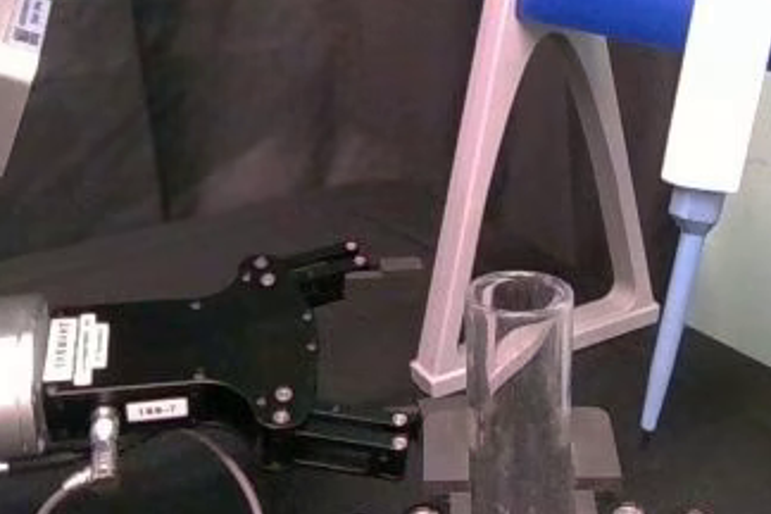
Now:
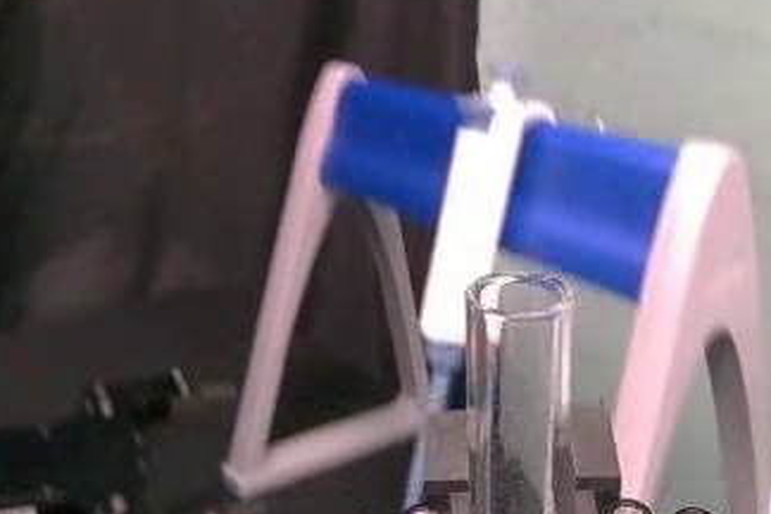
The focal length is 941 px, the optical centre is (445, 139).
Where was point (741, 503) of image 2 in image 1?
out of view
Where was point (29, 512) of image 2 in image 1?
[179, 402]
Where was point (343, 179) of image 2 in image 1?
[546, 9]
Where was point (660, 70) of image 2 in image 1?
out of view
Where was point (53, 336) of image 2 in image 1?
[227, 226]
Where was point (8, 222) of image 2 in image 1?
[174, 105]
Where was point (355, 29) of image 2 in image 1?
out of view
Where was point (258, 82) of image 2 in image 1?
out of view
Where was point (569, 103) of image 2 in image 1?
out of view
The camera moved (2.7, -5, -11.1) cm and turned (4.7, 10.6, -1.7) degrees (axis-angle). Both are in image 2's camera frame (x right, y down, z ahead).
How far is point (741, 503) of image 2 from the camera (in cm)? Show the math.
In image 1: out of view, so can't triangulate
Depth ≈ 48.2 cm
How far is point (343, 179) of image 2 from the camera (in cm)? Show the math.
In image 1: (546, 9)
Lens distortion: small
Corrected for the turn = (546, 9) rotated by (-4.7, -10.6, 1.7) degrees = (374, 88)
Parallax in y = 88 - 179 = -91 px
Pixels from centre = 88 - 139 = -51 px
Depth = (focal length × move down - pixels from centre × move ahead) / parallax = (941 × (-5) - (-51) × (-11.1)) / (-91) = (-4705 - 566.1) / (-91) = -5271.1 / (-91) = 57.9 cm
